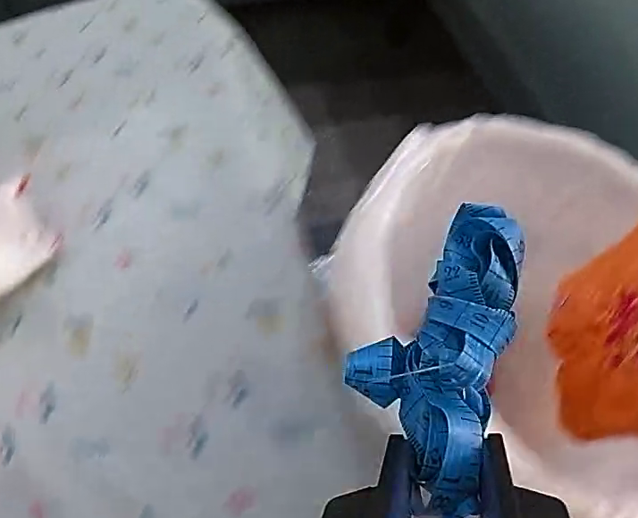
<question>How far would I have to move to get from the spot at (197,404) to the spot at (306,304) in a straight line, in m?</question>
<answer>Around 0.074 m.</answer>
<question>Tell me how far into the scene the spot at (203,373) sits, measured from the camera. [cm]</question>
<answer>Looks like 25.4 cm.</answer>
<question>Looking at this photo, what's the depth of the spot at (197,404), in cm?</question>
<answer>24.6 cm, roughly.</answer>
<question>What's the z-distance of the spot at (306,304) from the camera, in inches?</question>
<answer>10.9 in.</answer>
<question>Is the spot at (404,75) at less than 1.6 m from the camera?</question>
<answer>Yes.</answer>
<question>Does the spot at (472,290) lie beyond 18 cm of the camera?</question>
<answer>No.</answer>
